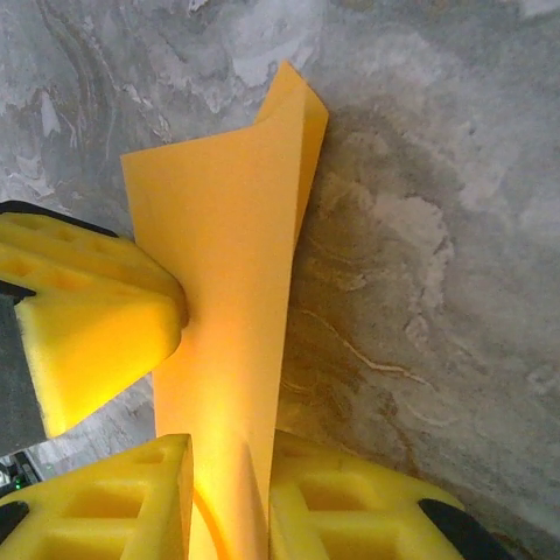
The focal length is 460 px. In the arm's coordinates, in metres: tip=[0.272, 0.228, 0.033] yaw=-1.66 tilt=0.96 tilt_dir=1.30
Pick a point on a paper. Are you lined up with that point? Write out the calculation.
Paper: pixel (229, 293)
Where the gripper would land, going straight down: (292, 420)
Gap right in the picture ~ -0.013 m
Gap up in the picture ~ 0.029 m
Picture right, in the arm's axes = (cos(yaw), sin(yaw)) = (cos(-1.66), sin(-1.66)) = (-0.089, -0.996)
Picture up, in the arm's axes = (-sin(yaw), cos(yaw)) = (0.996, -0.089)
Move = gap right * picture right + gap up * picture up = -0.013 * (-0.089, -0.996) + 0.029 * (0.996, -0.089) = (0.030, 0.010) m
New position = tip + move = (0.272, 0.228) + (0.030, 0.010) = (0.302, 0.238) m
Distance to move = sqrt(0.030**2 + 0.010**2) = 0.032 m
Lined up (within 0.02 m)? 0.032 >= 0.02, so no
